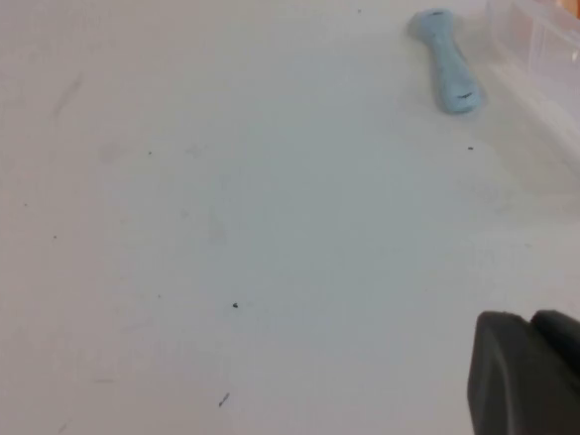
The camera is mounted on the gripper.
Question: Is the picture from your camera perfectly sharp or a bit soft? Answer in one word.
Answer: Soft

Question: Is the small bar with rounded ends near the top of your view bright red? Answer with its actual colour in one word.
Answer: Blue

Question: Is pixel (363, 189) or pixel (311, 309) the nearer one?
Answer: Pixel (311, 309).

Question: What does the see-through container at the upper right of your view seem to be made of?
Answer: Clear plastic

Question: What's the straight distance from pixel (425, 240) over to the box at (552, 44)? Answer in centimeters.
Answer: About 15.5 cm.

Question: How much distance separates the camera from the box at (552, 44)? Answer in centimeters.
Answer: About 36.5 cm.

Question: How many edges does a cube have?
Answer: Twelve edges

